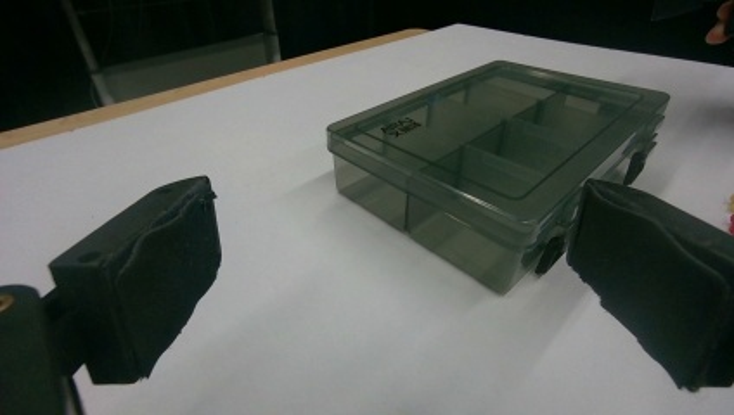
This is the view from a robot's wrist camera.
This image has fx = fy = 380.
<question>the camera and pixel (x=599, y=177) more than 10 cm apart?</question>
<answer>yes</answer>
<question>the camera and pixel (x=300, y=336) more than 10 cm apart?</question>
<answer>yes</answer>
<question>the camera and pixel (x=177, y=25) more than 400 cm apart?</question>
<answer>no</answer>
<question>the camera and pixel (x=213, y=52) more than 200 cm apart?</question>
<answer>no</answer>
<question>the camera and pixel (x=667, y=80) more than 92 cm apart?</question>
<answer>no</answer>
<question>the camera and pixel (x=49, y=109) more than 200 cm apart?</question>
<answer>no</answer>
